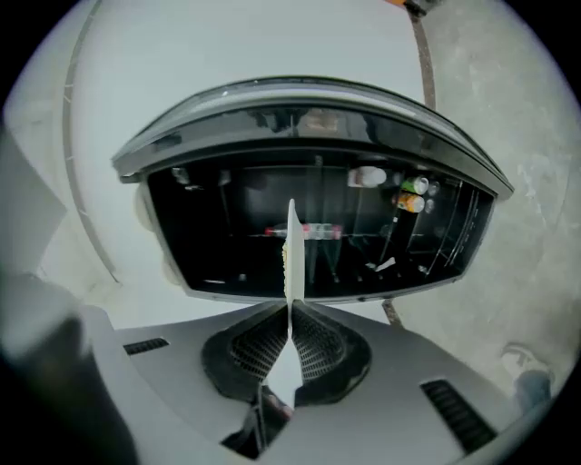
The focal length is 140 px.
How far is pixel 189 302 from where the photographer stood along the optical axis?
0.791 meters

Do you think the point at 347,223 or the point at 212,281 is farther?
the point at 347,223

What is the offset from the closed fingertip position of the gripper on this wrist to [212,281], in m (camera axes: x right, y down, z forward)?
(-0.221, 0.087, 0.247)

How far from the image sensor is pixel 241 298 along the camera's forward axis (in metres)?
0.325

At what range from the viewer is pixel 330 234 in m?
0.525

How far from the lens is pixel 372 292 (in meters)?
0.317

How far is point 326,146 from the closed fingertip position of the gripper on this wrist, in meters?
0.193

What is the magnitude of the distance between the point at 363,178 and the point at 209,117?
380mm

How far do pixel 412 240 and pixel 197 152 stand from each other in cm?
68.4

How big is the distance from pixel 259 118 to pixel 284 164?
0.343 metres

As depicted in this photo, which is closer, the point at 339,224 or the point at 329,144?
the point at 329,144

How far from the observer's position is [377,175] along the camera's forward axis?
0.991 ft

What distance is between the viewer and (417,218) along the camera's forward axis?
39.2 centimetres

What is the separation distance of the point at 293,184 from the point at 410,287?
0.510 metres

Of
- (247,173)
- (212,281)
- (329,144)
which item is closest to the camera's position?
(329,144)

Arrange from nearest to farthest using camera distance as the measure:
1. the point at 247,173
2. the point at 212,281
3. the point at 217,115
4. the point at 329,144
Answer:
the point at 217,115 → the point at 329,144 → the point at 212,281 → the point at 247,173

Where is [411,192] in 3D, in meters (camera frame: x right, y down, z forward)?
(0.407, -0.141, 0.368)

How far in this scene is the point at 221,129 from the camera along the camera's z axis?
128mm

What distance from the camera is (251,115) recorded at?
120 mm

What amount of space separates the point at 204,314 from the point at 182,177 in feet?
3.000

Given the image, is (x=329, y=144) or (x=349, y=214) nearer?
(x=329, y=144)

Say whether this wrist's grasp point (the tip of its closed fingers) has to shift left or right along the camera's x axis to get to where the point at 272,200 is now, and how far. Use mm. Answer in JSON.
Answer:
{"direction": "left", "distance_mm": 65}

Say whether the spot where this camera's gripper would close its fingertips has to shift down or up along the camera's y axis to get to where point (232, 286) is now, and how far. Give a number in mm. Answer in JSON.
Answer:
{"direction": "down", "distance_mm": 92}

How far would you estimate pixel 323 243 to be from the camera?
20.17 inches

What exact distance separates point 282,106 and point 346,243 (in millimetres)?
486

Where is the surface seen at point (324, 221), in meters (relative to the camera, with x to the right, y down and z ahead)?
(0.131, -0.050, 0.535)

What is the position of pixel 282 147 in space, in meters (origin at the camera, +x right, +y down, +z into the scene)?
(-0.012, -0.119, 0.171)
